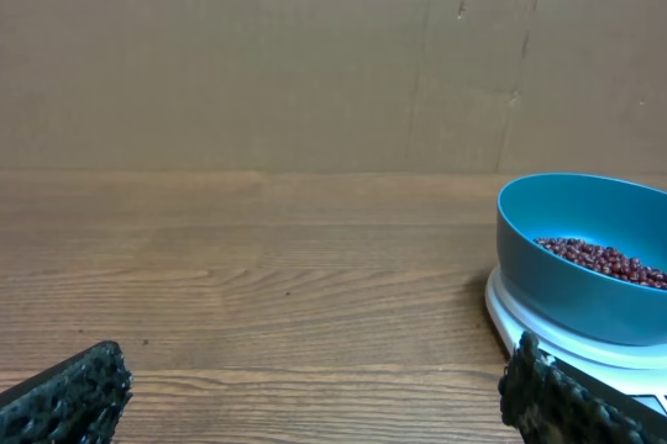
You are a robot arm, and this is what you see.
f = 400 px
closer to gripper tips (the blue bowl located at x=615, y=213, the scale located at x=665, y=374): the scale
